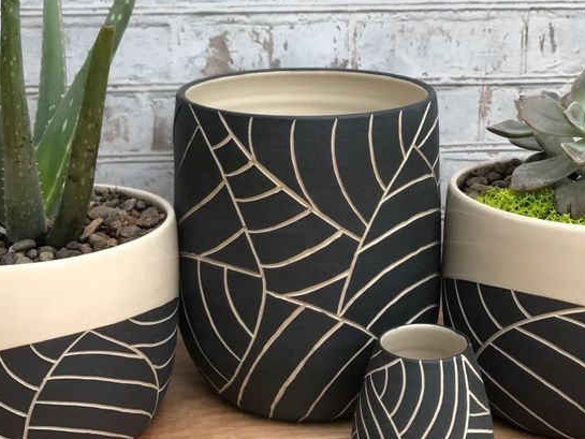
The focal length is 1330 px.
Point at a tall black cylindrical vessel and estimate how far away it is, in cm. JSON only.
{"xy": [303, 231], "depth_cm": 87.0}
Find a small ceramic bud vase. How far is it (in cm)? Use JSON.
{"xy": [423, 414], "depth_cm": 82.9}
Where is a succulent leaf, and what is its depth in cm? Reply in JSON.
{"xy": [16, 125], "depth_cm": 80.0}
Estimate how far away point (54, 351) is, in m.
0.824
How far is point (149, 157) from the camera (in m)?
1.068
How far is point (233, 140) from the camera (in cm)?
86.5
